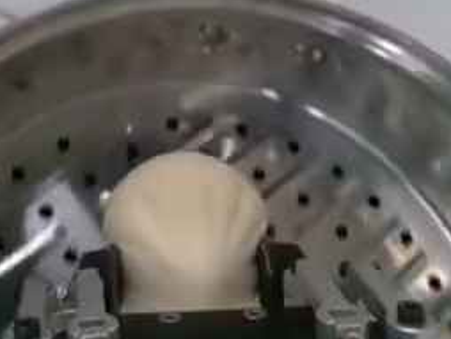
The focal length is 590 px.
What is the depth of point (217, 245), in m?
0.235
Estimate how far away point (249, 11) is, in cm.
25.5
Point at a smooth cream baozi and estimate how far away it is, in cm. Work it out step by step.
Pixel: (183, 229)
Endpoints: (105, 234), (267, 227)
Apparent size = √((267 − 105)² + (234 − 227)²) = 162 px
True size ≈ 6.7 cm
Depth = focal length × true size / apparent size = 590 × 6.7 / 162 = 24.4 cm
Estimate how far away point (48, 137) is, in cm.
27.0
